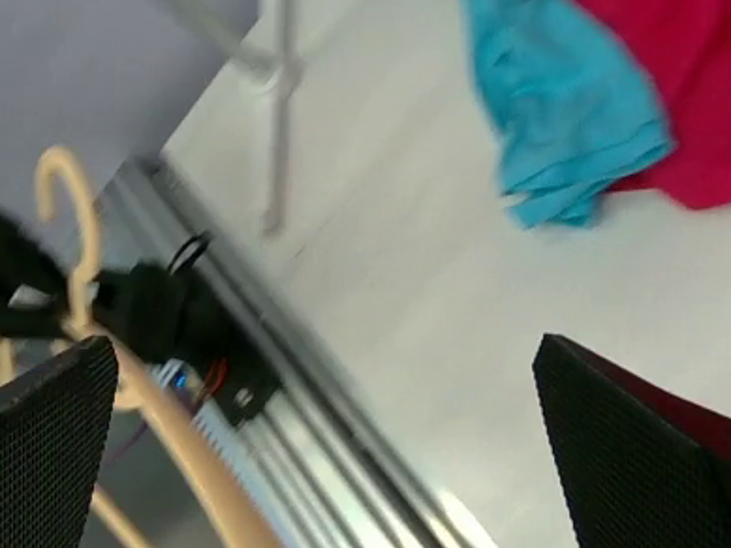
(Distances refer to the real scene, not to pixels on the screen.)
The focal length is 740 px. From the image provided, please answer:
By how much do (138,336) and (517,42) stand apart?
39.7 centimetres

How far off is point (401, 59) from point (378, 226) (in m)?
0.17

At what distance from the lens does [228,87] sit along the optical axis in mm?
852

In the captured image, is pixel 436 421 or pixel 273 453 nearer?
pixel 436 421

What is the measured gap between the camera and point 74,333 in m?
0.38

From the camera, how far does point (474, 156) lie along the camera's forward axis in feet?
2.10

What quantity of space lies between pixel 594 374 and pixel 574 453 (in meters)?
0.02

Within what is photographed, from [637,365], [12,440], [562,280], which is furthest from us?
[562,280]

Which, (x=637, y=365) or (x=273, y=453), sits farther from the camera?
(x=273, y=453)

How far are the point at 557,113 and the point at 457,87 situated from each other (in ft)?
0.43

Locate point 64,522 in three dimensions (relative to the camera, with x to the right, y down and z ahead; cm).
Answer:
(-4.9, 4.0, 11.9)

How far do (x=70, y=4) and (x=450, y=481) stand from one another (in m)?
0.62

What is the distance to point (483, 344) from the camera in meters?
0.59

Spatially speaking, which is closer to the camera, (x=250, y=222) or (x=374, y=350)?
(x=374, y=350)

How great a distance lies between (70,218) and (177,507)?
0.42 metres

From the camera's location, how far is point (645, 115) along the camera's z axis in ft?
1.70

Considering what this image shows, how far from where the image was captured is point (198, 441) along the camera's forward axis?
0.954 ft

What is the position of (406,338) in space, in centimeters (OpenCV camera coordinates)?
(3.4, 5.4, 62.9)

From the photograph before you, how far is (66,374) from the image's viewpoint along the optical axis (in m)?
0.12

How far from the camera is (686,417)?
0.10 meters

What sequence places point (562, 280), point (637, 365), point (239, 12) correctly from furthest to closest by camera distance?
1. point (239, 12)
2. point (562, 280)
3. point (637, 365)

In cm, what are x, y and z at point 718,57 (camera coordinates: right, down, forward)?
(24.0, -14.8, 50.3)

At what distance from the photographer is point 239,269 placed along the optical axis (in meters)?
0.76
